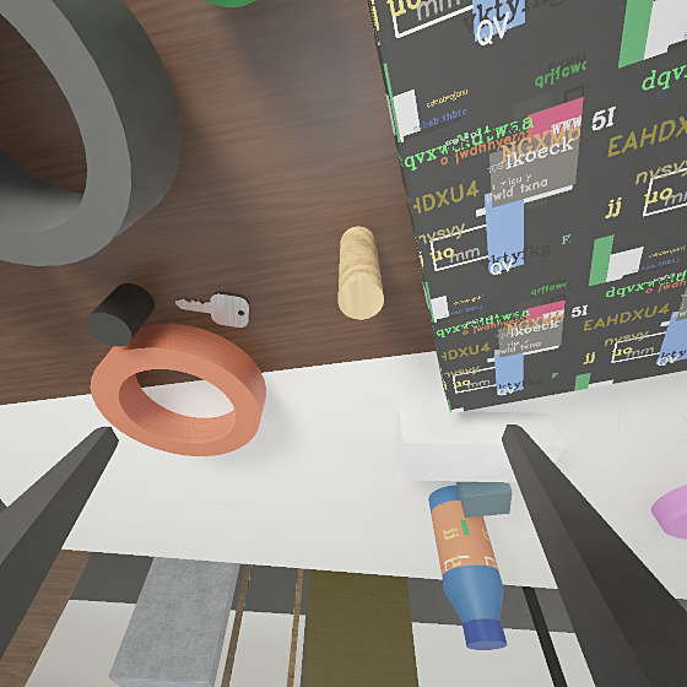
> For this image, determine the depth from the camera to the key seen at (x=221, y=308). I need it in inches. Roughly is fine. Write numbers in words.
Eight inches
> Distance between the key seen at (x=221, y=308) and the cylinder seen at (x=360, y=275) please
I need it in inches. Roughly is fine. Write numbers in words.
Four inches
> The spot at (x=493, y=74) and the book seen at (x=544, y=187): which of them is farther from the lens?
The book seen at (x=544, y=187)
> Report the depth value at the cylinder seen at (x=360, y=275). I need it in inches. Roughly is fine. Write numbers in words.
Six inches
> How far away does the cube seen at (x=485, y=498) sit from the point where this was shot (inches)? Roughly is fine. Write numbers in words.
Eleven inches
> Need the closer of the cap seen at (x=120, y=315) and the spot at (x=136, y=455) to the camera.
The cap seen at (x=120, y=315)
